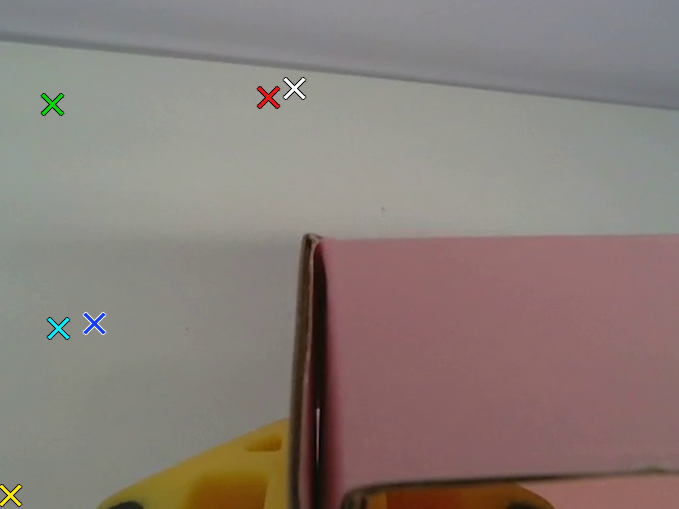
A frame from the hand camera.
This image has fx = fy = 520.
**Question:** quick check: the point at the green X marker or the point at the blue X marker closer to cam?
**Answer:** The point at the blue X marker.

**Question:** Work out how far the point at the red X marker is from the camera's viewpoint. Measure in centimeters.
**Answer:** 42.6 centimeters.

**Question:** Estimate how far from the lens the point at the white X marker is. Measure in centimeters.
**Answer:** 44.4 centimeters.

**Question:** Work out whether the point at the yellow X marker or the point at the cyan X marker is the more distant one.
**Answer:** The point at the cyan X marker.

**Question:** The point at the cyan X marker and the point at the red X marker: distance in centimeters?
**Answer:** 25.1 centimeters.

